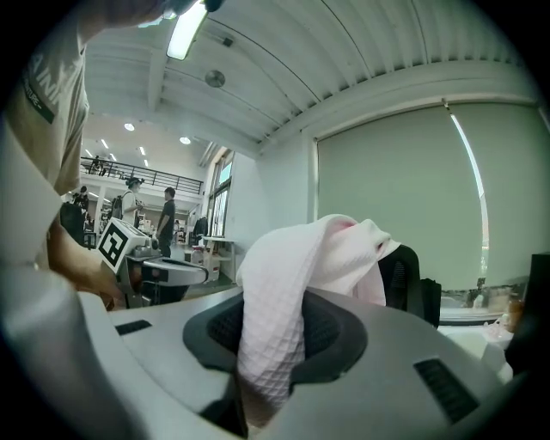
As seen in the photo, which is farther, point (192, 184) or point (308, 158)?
point (192, 184)

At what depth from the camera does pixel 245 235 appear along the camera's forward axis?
2420 mm

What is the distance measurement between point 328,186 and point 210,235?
5212 millimetres

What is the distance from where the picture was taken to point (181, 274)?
16.6 centimetres

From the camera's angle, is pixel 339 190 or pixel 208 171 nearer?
pixel 339 190

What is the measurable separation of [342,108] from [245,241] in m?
2.551

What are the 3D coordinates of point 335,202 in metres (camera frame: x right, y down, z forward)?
(0.684, -0.209, 1.431)

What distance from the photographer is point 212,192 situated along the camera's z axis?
5.746 m

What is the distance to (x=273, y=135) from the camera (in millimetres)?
1995

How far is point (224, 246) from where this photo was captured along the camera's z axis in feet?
7.735

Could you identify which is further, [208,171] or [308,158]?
[208,171]

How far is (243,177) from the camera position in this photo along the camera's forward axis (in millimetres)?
2813

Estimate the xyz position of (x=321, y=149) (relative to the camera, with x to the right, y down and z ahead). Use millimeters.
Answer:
(627, -981, 1630)

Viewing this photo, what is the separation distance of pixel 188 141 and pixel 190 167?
1446 mm

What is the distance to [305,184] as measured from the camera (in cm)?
152.8

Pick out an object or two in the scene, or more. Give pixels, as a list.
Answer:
- waffle cloth (292, 258)

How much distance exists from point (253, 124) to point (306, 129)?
0.907m

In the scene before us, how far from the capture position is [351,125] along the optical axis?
50.07 inches
